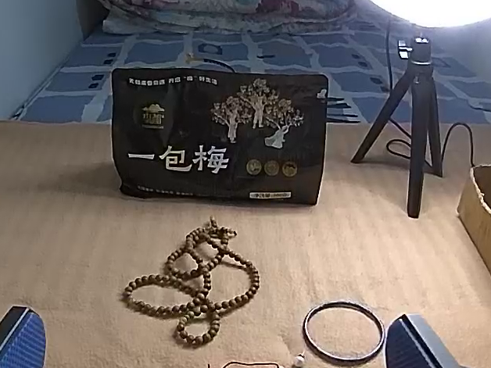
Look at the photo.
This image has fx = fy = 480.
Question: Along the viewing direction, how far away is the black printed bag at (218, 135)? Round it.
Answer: I'd say 53cm.

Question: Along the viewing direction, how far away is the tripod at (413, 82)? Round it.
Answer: I'd say 52cm.

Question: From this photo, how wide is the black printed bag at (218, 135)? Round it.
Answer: 14cm, roughly.

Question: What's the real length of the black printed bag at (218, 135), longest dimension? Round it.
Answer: It comes to about 23cm.

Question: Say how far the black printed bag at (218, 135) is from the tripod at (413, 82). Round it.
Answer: My estimate is 24cm.

